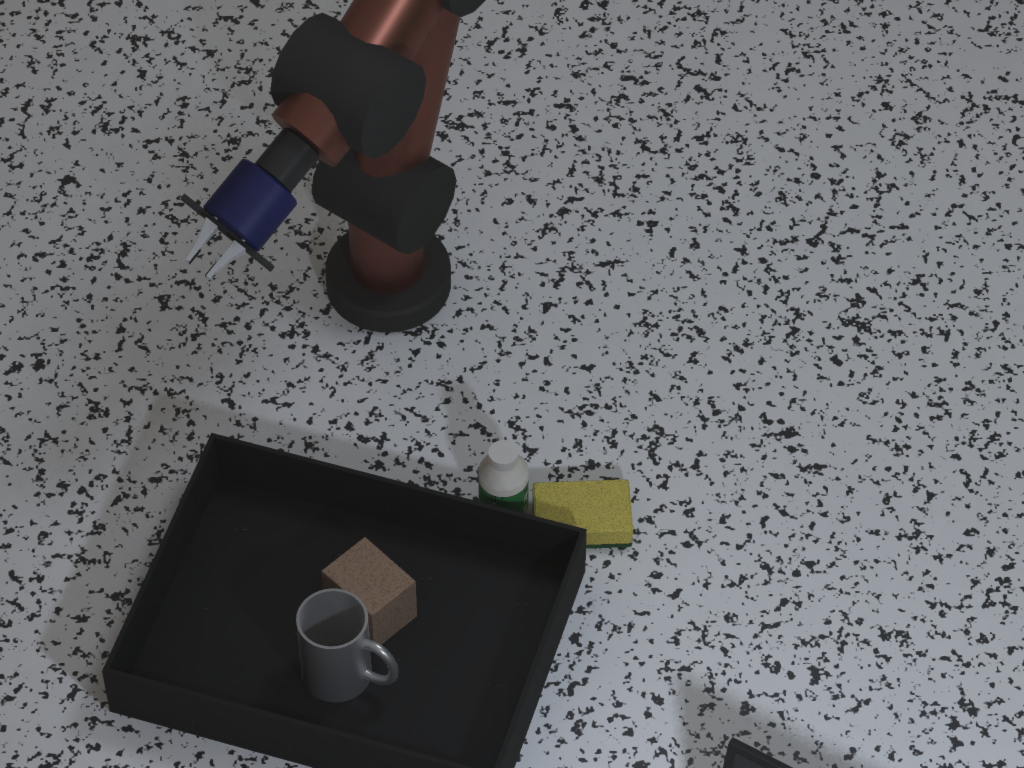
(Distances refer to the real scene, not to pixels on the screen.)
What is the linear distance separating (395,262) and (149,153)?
37.5cm

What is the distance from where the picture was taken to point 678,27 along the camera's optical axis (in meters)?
3.725

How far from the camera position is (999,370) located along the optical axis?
134.73 inches

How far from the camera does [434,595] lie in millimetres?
3245

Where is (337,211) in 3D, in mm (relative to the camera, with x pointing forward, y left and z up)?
(3352, 182, 180)

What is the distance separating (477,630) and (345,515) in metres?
0.196

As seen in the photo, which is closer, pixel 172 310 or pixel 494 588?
pixel 494 588

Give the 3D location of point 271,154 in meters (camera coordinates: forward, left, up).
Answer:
(3.101, 0.232, 0.222)

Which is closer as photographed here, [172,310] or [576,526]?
[576,526]

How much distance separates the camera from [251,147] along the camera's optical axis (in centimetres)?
361.3

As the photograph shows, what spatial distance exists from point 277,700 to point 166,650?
12.7cm

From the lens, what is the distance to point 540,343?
3.444m

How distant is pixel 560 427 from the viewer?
3376 millimetres

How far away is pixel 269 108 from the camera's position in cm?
364.8

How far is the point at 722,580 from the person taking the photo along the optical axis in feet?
10.695

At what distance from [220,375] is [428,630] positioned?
1.297ft

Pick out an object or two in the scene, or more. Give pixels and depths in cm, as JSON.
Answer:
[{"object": "box", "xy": [375, 588], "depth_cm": 317.3}, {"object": "bottle", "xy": [504, 477], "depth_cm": 323.3}]
